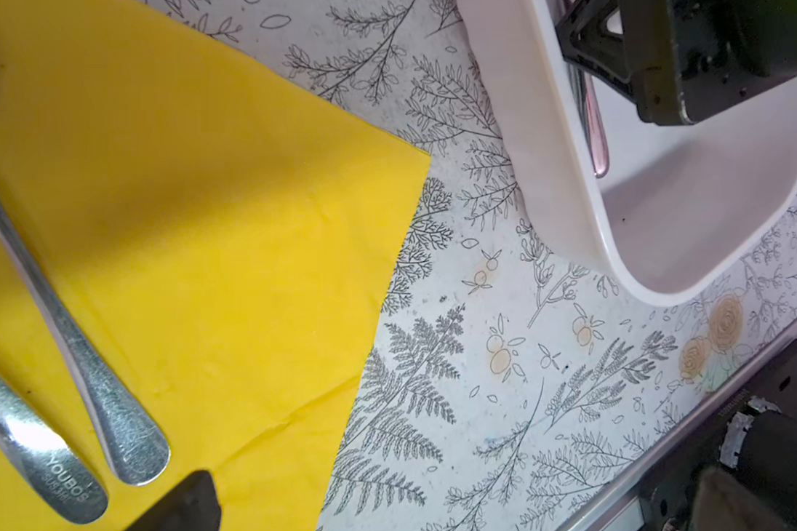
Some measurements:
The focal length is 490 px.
In which horizontal direction in the image should the gripper be moved to increase its clearance from the white tray at (537, 154)? left
For horizontal alignment with the stationary gripper, must the yellow napkin at (204, 183) be moved to the left? No.
